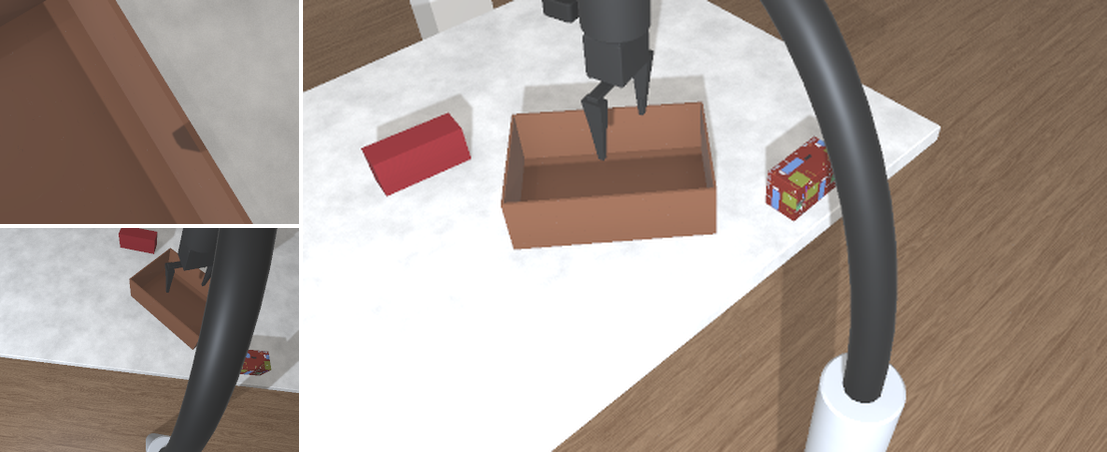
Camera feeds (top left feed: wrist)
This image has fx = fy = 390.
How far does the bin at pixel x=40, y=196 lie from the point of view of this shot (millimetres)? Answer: 250 millimetres
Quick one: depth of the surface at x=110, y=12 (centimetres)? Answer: 20.3 centimetres
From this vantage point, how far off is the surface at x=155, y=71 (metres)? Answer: 0.197 metres
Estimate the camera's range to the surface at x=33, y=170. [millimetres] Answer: 251 millimetres
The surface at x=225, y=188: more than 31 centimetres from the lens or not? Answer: no
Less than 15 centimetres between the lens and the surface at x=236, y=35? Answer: no
